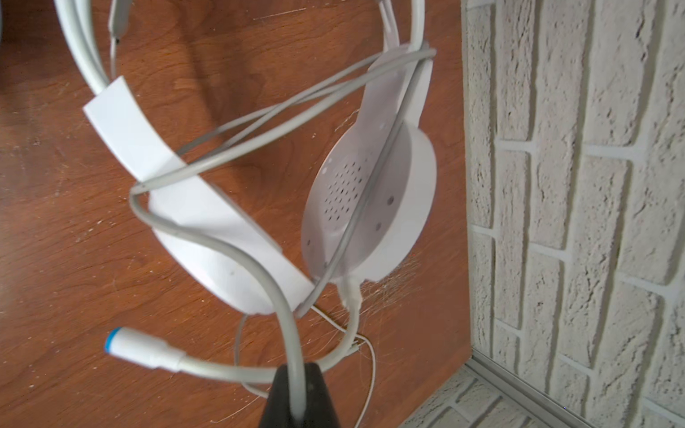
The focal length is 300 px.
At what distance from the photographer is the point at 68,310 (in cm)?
20.8

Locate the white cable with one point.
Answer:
(211, 245)

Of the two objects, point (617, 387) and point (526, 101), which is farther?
point (617, 387)

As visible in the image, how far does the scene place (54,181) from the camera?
7.28 inches

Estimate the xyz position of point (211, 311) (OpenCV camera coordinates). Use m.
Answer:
(-0.129, 0.089, 0.282)

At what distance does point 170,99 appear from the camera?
0.218 m

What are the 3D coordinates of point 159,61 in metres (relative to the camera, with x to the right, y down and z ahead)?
(-0.138, -0.107, 0.208)

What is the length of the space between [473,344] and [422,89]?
624 millimetres

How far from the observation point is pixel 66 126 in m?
0.182

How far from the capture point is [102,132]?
0.107m

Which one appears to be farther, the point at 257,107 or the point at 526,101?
the point at 526,101

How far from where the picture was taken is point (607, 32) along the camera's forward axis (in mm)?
341

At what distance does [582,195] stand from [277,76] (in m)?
0.390

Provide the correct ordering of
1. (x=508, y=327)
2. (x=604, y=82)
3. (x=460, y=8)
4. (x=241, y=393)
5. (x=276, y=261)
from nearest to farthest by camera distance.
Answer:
1. (x=276, y=261)
2. (x=241, y=393)
3. (x=604, y=82)
4. (x=460, y=8)
5. (x=508, y=327)

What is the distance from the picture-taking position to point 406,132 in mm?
164

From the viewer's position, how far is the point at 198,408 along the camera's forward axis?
0.299 metres

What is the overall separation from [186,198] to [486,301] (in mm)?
603

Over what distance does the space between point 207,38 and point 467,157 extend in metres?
0.383
